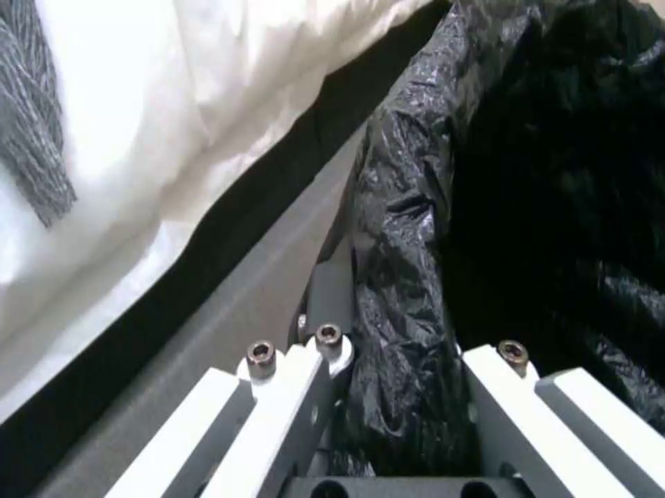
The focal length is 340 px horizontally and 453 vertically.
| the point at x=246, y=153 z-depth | 347 millimeters |
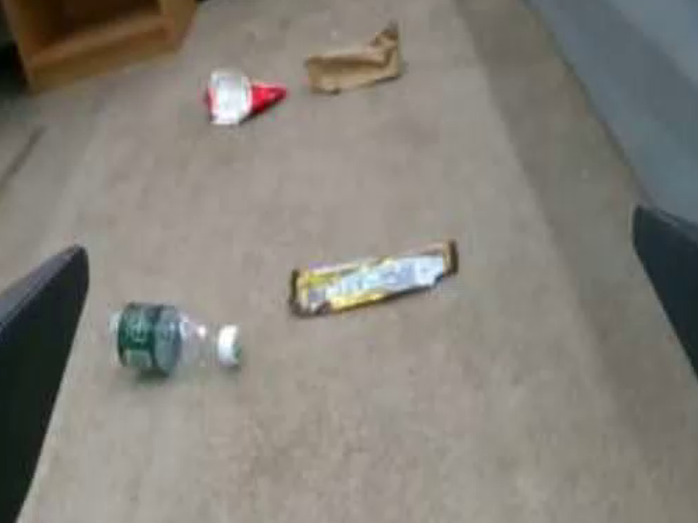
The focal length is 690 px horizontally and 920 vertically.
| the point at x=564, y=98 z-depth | 1048 millimeters |
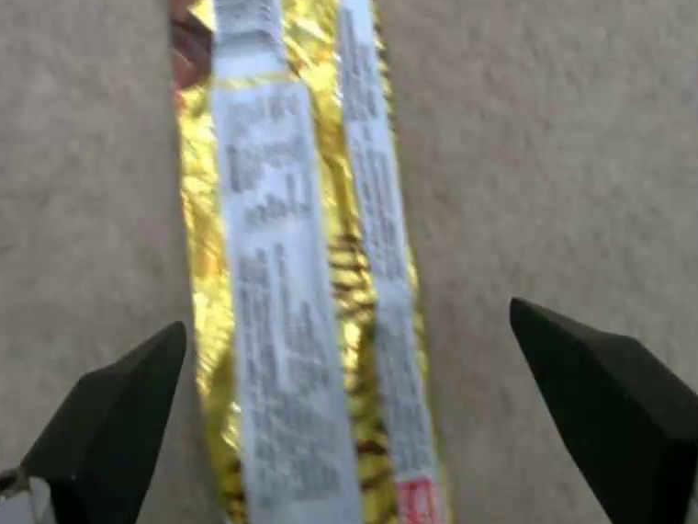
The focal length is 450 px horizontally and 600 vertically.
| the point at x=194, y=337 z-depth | 136 millimeters |
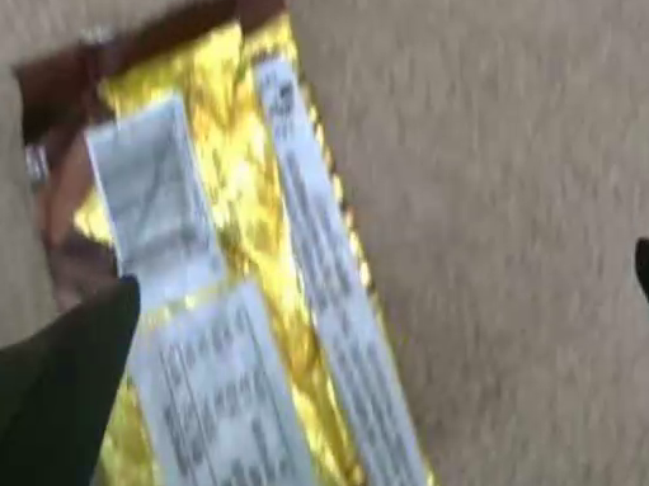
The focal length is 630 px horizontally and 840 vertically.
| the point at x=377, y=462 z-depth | 153 millimeters |
